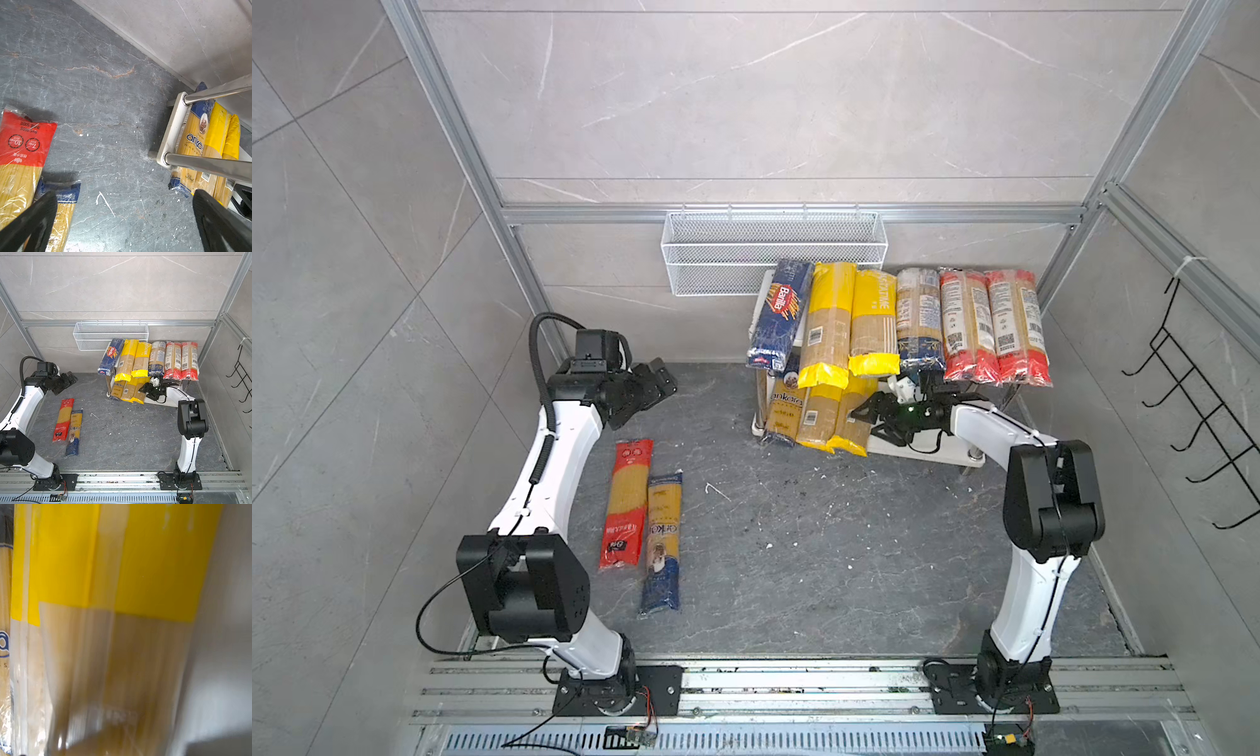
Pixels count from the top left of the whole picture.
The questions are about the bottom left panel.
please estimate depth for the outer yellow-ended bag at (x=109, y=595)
3.0 inches
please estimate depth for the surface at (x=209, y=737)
3.4 inches
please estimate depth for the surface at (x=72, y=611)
3.1 inches
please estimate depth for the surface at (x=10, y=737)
7.1 inches
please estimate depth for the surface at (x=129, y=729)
3.1 inches
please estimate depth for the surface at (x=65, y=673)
3.2 inches
